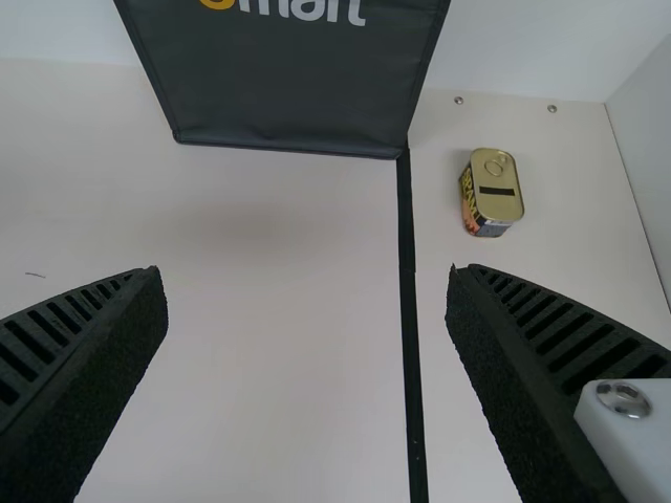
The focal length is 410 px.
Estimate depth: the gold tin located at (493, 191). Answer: about 47.2 centimetres
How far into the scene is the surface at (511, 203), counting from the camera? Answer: about 46.5 centimetres
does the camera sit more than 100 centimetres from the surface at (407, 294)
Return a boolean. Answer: false
